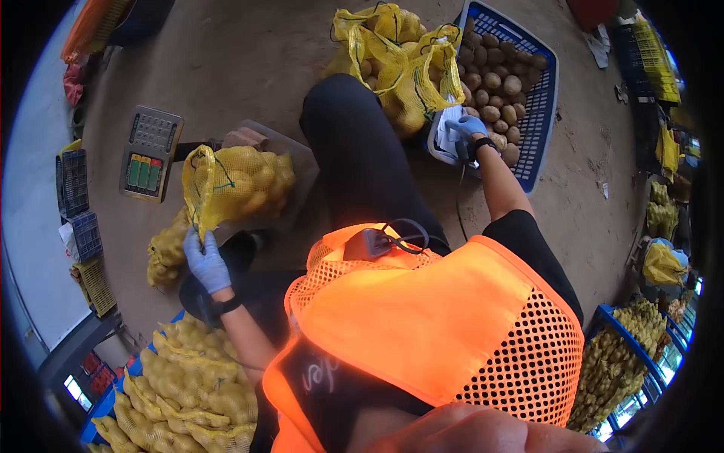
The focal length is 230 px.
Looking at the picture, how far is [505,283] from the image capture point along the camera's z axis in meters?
0.156

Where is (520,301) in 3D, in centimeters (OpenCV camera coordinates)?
(13.5, 6.7, 14.3)

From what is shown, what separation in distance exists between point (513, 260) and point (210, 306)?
484mm

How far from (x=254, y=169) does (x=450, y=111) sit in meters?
0.539

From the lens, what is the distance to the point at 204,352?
549 millimetres

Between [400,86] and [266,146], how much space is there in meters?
0.477

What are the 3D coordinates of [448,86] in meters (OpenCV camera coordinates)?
(0.204, -0.287, 0.414)

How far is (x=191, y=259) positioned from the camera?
0.360 metres

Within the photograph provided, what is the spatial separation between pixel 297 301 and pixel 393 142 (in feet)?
0.957

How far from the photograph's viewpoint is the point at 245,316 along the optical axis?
379 millimetres

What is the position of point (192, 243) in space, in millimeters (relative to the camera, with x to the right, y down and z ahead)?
(-309, 46, 363)

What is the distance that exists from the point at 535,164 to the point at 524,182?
7.0cm

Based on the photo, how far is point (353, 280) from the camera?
24.9cm

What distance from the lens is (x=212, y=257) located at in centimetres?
37.1

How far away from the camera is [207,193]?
351 millimetres

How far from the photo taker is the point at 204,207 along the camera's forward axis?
1.165 ft

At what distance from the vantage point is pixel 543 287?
0.141 metres
